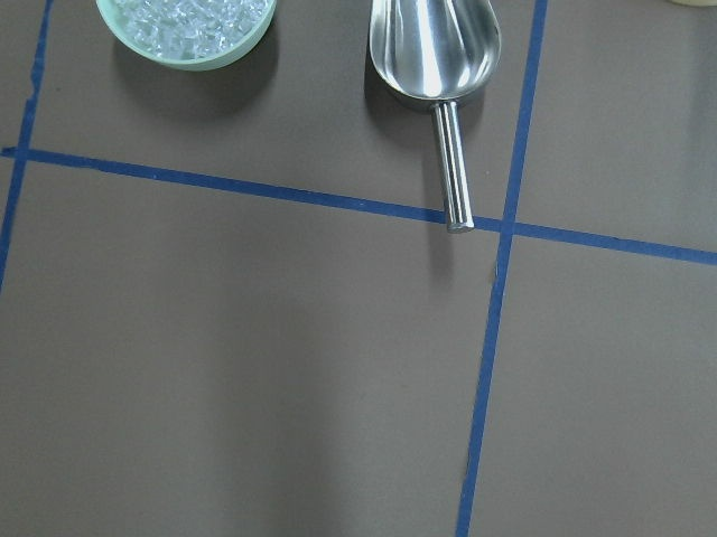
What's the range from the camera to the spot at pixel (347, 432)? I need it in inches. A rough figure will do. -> Roughly 16 inches.
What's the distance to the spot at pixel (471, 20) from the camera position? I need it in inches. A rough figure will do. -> Its depth is about 15 inches.
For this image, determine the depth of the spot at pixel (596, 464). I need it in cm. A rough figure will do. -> Estimated at 41 centimetres.
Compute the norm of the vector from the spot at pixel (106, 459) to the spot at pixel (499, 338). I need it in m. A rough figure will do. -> About 0.33 metres.
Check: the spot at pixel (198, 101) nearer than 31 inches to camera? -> Yes.
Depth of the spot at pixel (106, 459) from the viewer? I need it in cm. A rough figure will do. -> I'd estimate 41 centimetres.
